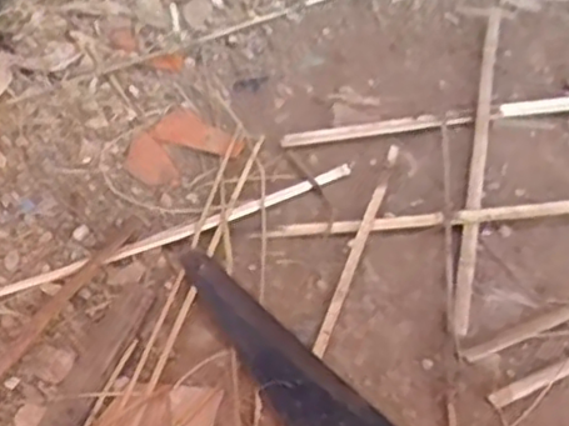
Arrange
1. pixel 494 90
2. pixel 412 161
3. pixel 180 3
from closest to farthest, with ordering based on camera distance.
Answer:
1. pixel 412 161
2. pixel 494 90
3. pixel 180 3

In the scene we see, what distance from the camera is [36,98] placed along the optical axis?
1.299m

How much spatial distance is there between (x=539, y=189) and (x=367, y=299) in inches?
12.06

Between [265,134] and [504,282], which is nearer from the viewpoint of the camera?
[504,282]

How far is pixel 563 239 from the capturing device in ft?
3.602

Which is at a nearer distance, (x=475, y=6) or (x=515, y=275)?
(x=515, y=275)

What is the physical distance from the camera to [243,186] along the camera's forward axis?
121.5cm

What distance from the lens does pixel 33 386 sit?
969 mm

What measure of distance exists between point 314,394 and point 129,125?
0.593m

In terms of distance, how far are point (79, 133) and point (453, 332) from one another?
2.207 ft

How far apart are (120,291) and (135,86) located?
0.448 metres

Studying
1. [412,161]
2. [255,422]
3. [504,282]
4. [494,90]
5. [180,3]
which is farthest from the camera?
[180,3]

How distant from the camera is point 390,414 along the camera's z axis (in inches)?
36.86

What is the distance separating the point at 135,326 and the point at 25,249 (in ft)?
0.731

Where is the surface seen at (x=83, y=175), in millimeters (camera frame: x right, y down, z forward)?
(-316, -59, 1250)

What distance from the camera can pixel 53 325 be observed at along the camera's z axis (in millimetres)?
1033

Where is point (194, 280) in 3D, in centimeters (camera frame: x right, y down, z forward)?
(-12.1, 9.1, 107.4)

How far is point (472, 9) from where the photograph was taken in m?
1.580

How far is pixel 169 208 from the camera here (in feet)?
3.914

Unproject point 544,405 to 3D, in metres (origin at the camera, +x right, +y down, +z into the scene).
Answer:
(0.295, 0.220, 0.929)

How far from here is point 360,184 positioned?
1185 mm

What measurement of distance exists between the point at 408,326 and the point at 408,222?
171 millimetres

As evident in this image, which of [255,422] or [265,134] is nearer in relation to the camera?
[255,422]
